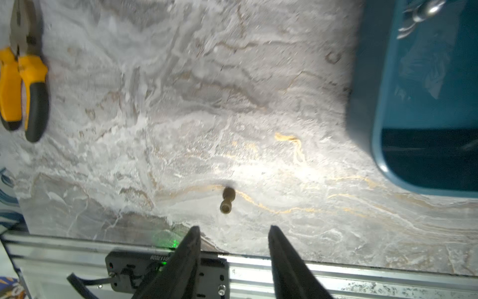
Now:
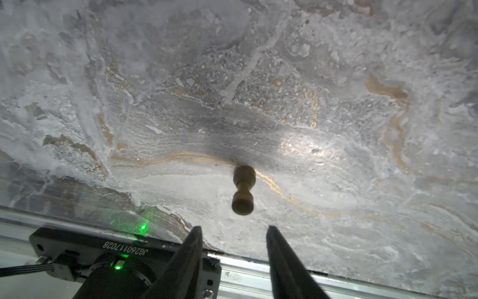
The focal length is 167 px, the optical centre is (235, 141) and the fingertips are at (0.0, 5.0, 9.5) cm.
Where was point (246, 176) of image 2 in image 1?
[228, 193]
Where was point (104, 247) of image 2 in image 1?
[151, 258]
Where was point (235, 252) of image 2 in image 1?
[235, 251]
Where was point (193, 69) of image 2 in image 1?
[194, 143]
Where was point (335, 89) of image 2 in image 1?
[262, 141]
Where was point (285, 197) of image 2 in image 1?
[255, 204]
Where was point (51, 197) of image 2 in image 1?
[120, 227]
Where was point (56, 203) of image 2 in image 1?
[122, 232]
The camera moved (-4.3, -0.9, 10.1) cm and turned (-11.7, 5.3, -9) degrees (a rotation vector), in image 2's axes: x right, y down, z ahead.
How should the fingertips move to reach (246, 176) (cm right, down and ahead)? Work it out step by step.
In image 1: (228, 193)
Lens distortion: small
With the camera's turn undone = (228, 193) rotated by (11.7, -5.3, 9) degrees = (208, 155)
Shift in x = 208 − 246 = -38 px
Pixels from centre = 208 − 235 = -27 px
Depth = (focal length × move right − pixels from centre × move ahead) / shift = (167 × (-4.3) − (-27) × 10.1) / (-38) = (-718.1 − (-272.7)) / (-38) = -445.4 / (-38) = 11.7 cm
Right of the camera ≈ 0.7 cm
Down from the camera ≈ 2.3 cm
From the fingertips = (right, down, depth) − fingertips = (0.7, 2.3, 11.7) − (0.0, 5.0, 9.5) = (0.7, -2.7, 2.2) cm
Between the fingers? no
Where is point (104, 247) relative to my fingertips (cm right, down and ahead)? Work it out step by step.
In image 1: (151, 258)
Lens distortion: small, but non-square pixels can throw off triangulation
Depth ≈ 16.8 cm
Right of the camera ≈ -13.1 cm
Down from the camera ≈ 10.0 cm
From the fingertips = (right, down, depth) − fingertips = (-13.1, 10.0, 16.8) − (0.0, 5.0, 9.5) = (-13.1, 5.0, 7.3) cm
Between the fingers? no
